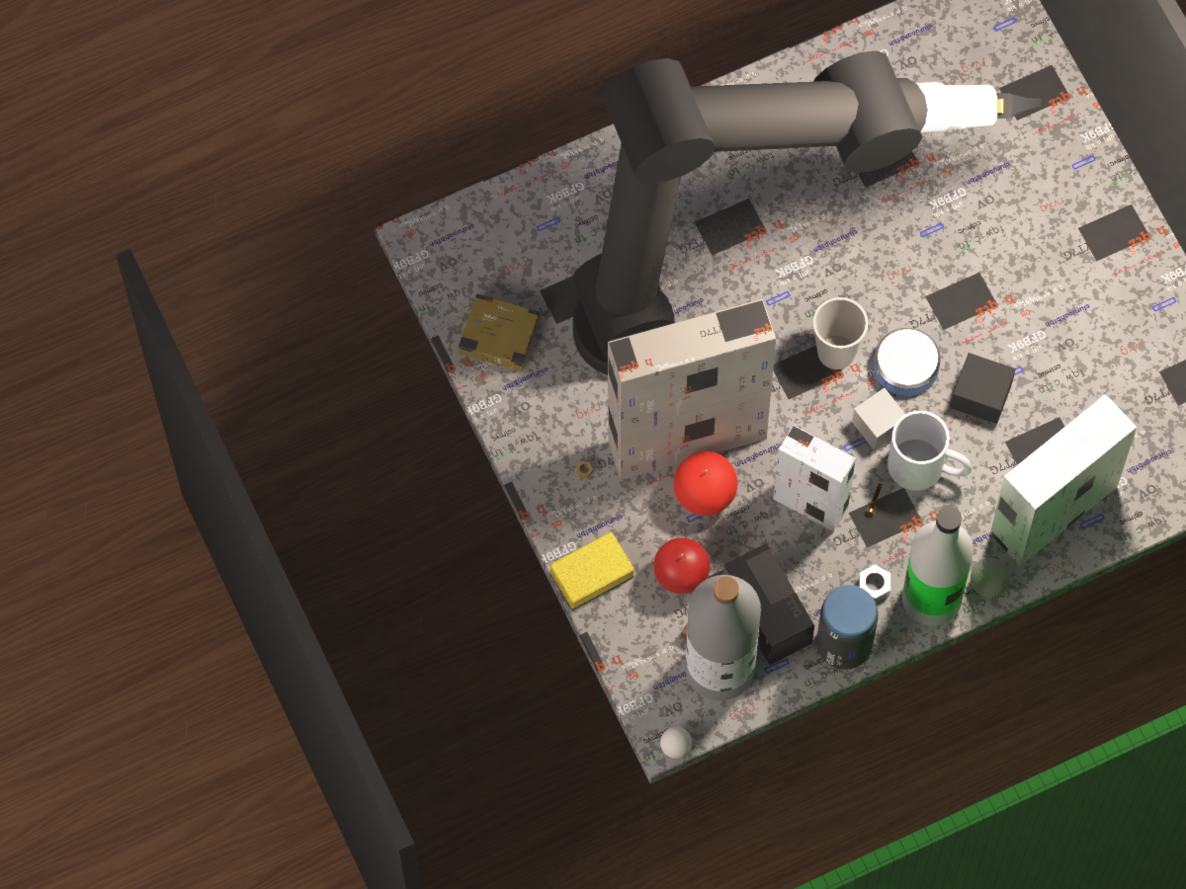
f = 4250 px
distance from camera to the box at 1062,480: 5.24 metres
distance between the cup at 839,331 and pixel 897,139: 0.51 metres
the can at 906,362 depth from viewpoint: 5.49 metres
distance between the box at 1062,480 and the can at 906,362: 0.34 metres
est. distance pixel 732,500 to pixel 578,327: 0.31 metres
